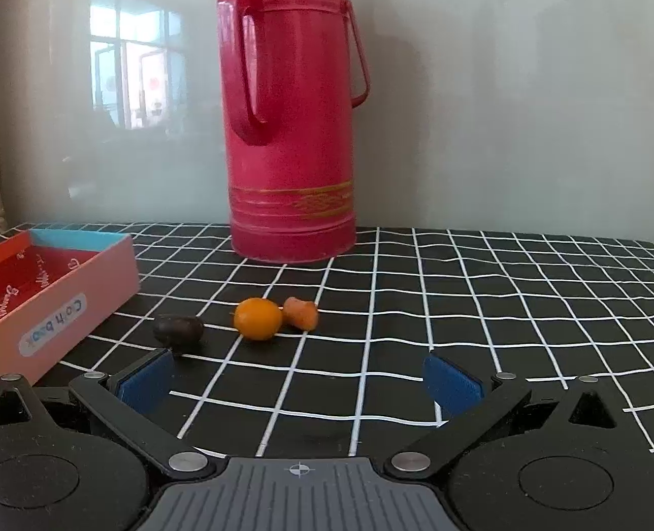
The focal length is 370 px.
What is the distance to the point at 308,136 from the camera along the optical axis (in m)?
0.354

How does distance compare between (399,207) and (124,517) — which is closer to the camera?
(124,517)

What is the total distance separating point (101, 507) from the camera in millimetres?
39

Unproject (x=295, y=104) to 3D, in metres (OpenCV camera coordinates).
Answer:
(-0.028, -0.152, 0.337)

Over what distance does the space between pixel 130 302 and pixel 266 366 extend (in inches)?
6.41

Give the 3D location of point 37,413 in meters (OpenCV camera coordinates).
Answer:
(-0.060, 0.032, 0.058)

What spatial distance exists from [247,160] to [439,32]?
304mm

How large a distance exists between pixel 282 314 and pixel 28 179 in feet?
2.213

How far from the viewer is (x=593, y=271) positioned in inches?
14.21

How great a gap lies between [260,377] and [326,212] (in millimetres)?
208

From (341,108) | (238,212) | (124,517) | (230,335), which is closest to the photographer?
(124,517)

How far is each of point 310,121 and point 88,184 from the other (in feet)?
1.483

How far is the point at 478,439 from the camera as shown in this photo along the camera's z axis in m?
0.064

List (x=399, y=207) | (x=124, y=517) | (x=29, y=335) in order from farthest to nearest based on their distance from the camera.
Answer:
1. (x=399, y=207)
2. (x=29, y=335)
3. (x=124, y=517)

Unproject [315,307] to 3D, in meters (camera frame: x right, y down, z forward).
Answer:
(-0.008, 0.032, 0.285)

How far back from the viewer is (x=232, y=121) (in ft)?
1.057

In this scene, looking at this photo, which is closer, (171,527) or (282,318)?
(171,527)

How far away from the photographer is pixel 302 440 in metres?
0.183

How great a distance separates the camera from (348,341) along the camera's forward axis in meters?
0.268

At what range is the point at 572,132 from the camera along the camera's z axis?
0.427 meters

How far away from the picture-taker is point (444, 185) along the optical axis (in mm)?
484
